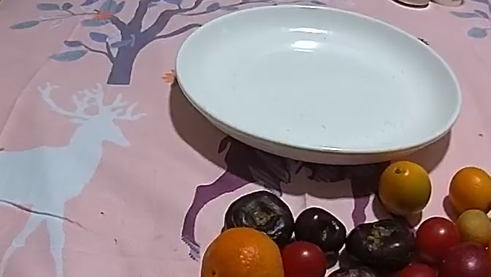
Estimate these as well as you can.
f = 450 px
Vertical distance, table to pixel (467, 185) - 29 millimetres
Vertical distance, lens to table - 224 millimetres
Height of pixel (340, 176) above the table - 0 millimetres
